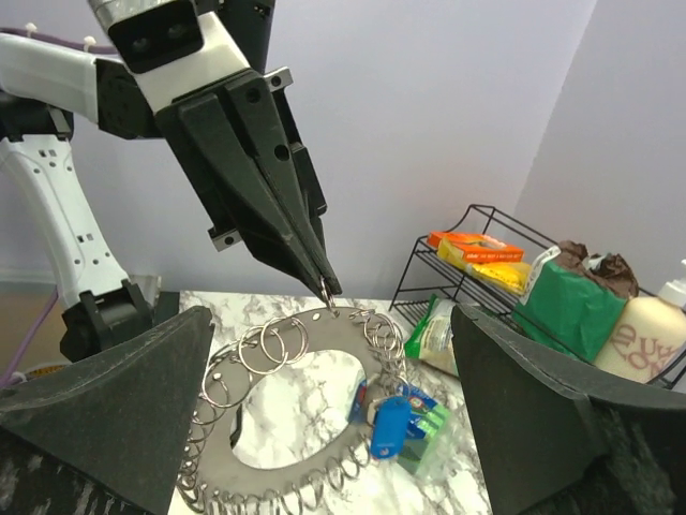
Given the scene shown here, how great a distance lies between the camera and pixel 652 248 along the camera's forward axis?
0.677 m

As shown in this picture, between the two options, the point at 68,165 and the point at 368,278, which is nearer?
the point at 68,165

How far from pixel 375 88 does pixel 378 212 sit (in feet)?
0.792

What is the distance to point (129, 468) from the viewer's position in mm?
93

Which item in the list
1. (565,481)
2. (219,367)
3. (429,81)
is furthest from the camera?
(429,81)

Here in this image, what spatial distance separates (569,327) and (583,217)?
30.7 centimetres

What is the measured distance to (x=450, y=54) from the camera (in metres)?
0.760

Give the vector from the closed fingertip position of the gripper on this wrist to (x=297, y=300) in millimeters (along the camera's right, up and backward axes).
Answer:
(-91, -63, -700)

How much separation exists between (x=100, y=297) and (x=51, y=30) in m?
0.393

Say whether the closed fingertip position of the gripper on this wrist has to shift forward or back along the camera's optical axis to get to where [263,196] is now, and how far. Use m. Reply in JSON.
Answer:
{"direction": "forward", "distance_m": 0.075}

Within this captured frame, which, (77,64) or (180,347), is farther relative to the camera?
(77,64)

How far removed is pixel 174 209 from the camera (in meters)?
0.744

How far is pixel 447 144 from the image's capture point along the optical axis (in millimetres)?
842

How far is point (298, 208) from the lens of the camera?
0.739ft

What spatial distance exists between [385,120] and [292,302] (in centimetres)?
39.1

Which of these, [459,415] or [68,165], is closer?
[68,165]

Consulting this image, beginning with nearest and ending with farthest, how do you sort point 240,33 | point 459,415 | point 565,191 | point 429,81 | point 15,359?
point 240,33, point 15,359, point 459,415, point 429,81, point 565,191

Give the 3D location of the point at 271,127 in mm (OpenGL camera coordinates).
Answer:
(-40, 71, -226)

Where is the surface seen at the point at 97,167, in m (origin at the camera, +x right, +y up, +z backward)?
(-0.403, 0.149, -0.675)

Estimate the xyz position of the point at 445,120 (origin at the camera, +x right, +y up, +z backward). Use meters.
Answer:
(0.194, 0.270, -0.816)

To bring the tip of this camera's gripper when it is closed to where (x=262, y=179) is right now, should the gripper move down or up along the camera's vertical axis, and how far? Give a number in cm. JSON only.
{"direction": "up", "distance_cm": 6.3}

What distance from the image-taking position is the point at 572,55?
83.2 centimetres

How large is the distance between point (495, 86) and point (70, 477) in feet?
2.947

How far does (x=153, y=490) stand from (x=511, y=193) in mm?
964

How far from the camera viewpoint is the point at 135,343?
107 millimetres

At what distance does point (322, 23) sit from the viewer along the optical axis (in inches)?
26.46

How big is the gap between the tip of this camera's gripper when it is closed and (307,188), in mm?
144
